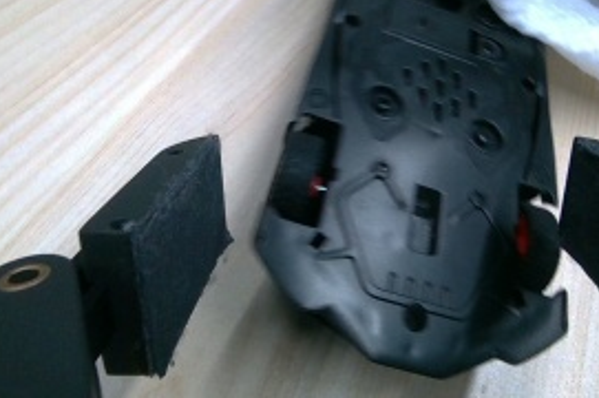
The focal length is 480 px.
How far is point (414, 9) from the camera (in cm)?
13.0
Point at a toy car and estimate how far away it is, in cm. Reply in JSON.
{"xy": [407, 248], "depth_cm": 9.2}
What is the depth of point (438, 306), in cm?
8.8
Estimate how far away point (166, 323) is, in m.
0.07
